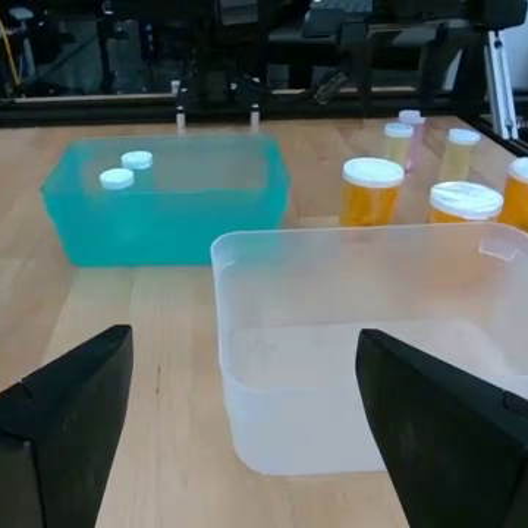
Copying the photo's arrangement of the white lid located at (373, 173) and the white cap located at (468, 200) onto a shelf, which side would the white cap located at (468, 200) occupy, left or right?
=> right
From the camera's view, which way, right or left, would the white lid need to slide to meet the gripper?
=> left
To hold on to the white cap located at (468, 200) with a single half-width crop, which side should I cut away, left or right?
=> left
